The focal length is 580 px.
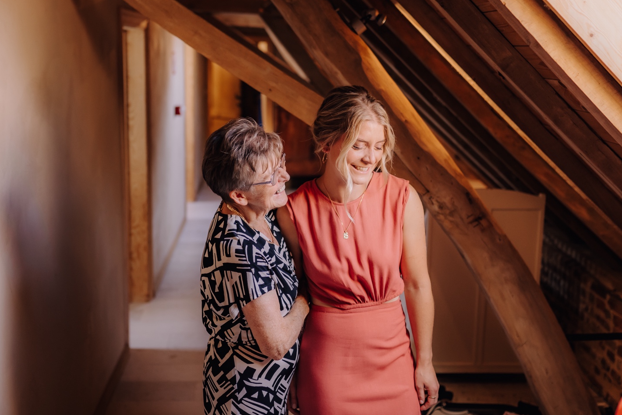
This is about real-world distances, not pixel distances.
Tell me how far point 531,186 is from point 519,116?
1290 mm

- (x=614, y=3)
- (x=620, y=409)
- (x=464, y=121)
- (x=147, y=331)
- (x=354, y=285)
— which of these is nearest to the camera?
(x=620, y=409)

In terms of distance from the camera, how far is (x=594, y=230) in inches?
117

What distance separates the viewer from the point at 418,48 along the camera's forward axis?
2791 mm

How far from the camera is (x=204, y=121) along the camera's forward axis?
34.2ft

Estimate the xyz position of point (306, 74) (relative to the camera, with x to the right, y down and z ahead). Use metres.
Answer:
(-0.04, -1.19, 5.22)

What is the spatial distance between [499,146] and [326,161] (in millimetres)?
1745

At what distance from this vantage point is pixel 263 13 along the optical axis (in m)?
4.45

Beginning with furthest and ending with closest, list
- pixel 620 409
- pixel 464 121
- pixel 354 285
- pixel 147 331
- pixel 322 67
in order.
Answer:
1. pixel 147 331
2. pixel 464 121
3. pixel 322 67
4. pixel 354 285
5. pixel 620 409

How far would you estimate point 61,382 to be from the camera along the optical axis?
2214 mm

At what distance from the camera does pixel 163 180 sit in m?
5.42

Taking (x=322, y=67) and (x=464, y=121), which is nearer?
(x=322, y=67)

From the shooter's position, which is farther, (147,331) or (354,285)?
(147,331)

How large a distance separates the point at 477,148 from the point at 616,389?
1.54 meters

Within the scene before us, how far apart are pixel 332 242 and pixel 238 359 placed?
430mm

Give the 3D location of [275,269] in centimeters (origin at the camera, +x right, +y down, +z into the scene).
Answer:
(-10, 17, 161)

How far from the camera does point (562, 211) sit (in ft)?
11.5

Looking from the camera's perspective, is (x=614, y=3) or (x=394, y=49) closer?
(x=614, y=3)

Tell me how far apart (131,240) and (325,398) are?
3114 mm

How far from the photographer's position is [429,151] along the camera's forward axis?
2400 mm

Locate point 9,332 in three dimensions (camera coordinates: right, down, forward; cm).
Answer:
(-89, 37, 173)

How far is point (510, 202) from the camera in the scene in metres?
3.36

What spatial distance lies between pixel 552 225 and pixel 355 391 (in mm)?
3079
